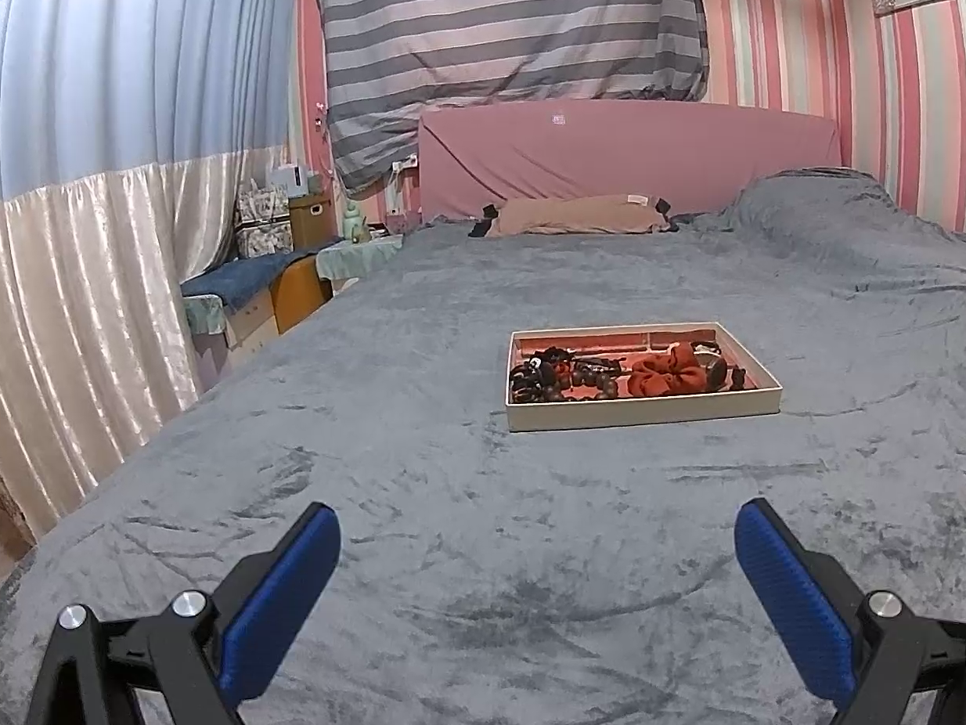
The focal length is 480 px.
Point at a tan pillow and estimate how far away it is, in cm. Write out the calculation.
Position in the image: (581, 216)
Edges: (497, 217), (667, 213)
Apparent size = √((667 - 497)² + (217 - 213)²) = 170 px
Physical size ≈ 69.8 cm
Depth = focal length · physical size / apparent size = 480 · 69.8 / 170 = 197.1 cm
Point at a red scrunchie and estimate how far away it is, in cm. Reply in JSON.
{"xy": [671, 374], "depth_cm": 58.9}
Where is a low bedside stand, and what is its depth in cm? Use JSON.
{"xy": [260, 286], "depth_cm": 175.3}
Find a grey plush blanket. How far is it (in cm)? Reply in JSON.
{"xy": [455, 490], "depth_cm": 44.5}
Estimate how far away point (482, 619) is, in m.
0.31
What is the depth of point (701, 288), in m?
1.03
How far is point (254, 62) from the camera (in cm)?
168.6
